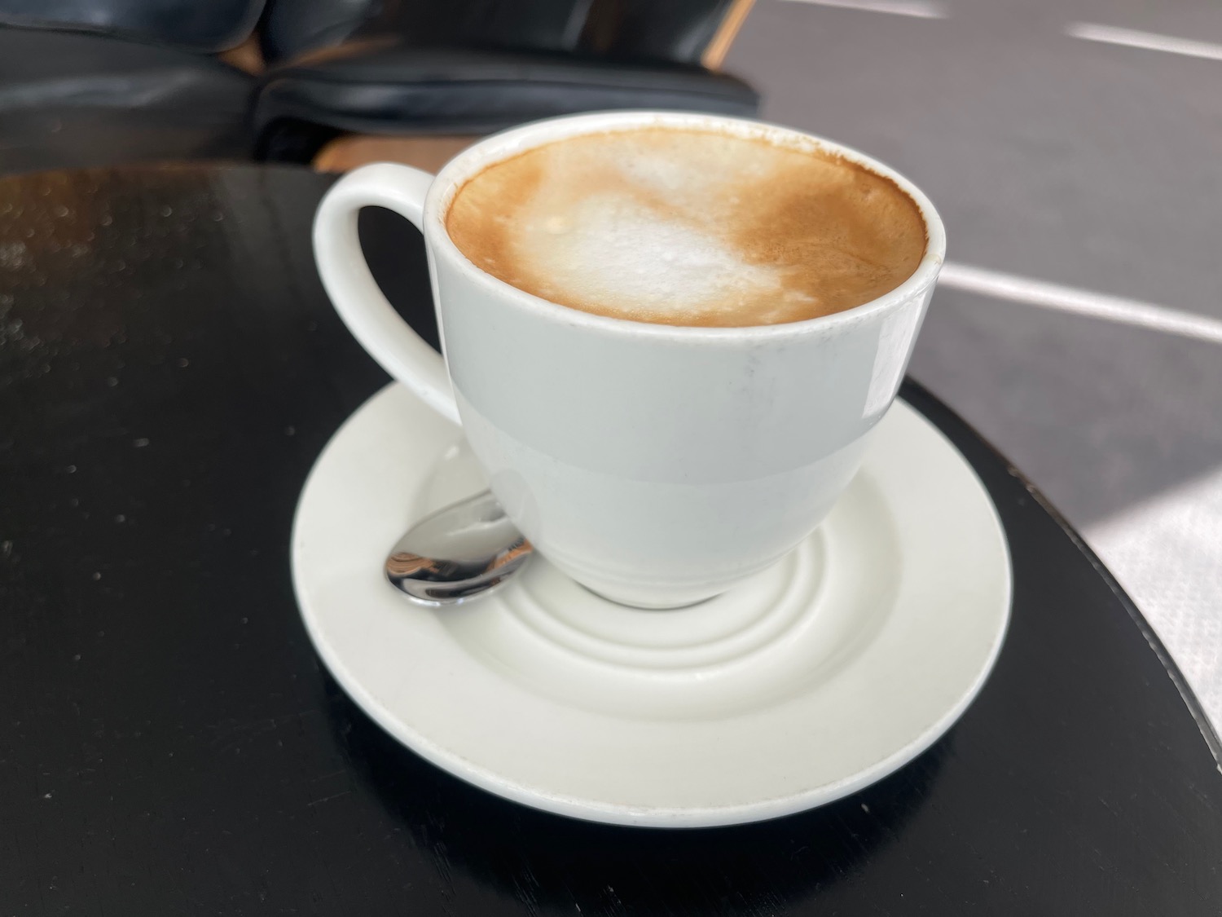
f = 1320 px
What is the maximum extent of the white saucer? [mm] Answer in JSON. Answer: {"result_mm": 138}
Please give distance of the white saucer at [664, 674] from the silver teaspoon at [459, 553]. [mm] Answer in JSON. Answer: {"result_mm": 52}
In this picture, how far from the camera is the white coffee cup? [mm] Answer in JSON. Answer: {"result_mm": 232}
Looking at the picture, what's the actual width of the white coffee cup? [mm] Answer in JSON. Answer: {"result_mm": 90}
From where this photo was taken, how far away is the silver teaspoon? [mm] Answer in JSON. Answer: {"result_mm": 280}
